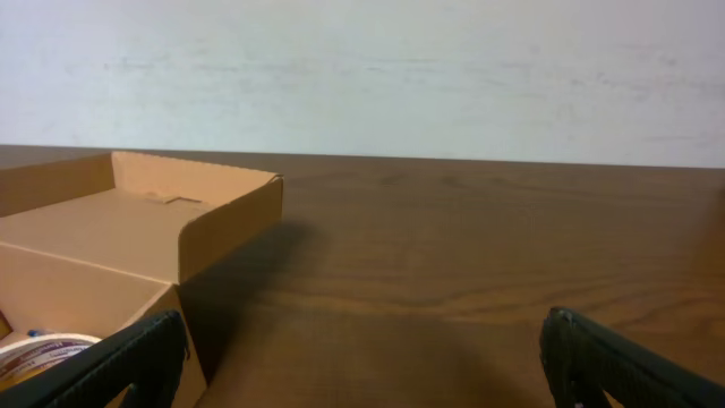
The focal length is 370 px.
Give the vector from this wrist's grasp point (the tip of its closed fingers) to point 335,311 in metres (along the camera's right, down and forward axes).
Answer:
(-0.020, 0.061, 0.230)

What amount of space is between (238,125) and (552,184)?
0.501 metres

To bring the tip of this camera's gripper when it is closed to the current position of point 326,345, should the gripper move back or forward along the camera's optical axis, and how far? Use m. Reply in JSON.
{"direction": "forward", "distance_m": 0.199}

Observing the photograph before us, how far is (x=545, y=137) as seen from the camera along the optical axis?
1.906ft

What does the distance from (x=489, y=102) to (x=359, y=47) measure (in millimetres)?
215

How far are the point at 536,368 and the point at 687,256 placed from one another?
25.6 centimetres

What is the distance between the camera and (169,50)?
56.5 cm

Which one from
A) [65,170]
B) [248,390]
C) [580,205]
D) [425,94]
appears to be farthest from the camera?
[425,94]

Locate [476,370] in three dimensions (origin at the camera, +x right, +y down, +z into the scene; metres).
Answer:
(0.088, 0.126, 0.274)

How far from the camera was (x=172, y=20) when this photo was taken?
0.544 m

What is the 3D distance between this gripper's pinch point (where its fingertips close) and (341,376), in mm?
199

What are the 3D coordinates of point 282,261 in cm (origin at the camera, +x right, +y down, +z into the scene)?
(-8.0, 6.2, 38.4)

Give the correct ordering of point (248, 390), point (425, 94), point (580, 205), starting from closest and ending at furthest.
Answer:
point (248, 390)
point (580, 205)
point (425, 94)

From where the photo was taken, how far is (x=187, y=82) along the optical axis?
1.927ft

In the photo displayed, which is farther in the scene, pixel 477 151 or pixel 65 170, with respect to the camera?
pixel 477 151

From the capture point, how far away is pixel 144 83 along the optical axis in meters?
0.594

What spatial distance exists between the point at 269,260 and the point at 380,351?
6.22 inches

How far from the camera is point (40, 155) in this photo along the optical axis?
0.603m

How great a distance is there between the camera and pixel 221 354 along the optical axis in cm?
28.5

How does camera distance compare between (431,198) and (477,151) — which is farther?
(477,151)

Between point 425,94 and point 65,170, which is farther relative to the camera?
point 425,94

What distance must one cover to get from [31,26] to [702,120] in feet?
3.403

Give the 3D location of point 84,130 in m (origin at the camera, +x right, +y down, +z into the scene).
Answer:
(-0.488, -0.127, 0.646)

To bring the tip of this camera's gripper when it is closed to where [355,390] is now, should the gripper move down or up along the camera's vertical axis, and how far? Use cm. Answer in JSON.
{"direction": "down", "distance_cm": 9.9}

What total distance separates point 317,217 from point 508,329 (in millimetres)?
247

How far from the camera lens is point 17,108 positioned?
0.637 meters

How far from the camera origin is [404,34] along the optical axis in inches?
20.72
